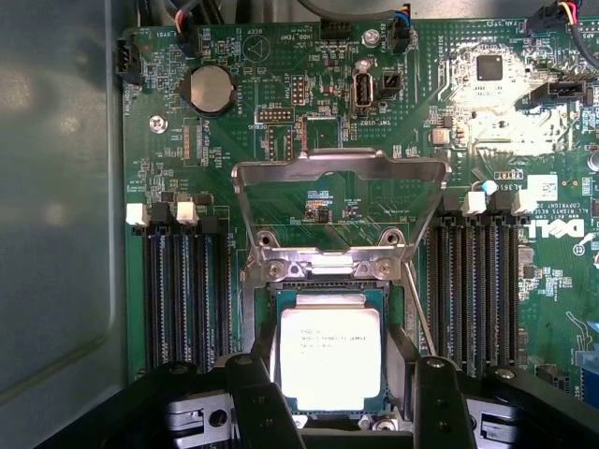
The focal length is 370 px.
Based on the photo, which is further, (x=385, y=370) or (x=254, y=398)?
(x=385, y=370)

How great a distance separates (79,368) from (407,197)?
146 mm

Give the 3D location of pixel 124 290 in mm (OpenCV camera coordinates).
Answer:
(-77, 27, 161)

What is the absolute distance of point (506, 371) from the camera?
0.100 meters

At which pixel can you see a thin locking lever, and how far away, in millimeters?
[422, 317], 158 millimeters

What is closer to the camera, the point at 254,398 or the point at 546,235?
the point at 254,398

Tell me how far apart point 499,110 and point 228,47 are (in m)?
0.122

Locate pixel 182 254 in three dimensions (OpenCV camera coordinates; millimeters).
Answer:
(-50, 11, 159)

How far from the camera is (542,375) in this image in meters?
0.158

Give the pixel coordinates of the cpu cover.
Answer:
[337, 170]

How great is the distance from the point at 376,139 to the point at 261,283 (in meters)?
0.080

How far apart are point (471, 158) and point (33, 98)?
0.540 feet

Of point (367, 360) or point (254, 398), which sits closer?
point (254, 398)

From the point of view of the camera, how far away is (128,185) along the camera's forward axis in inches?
6.41

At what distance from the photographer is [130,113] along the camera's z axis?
162 mm

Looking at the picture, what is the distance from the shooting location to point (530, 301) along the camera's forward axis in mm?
160

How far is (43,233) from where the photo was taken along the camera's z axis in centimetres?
11.7

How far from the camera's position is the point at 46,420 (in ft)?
0.385

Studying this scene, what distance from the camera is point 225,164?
0.162 metres
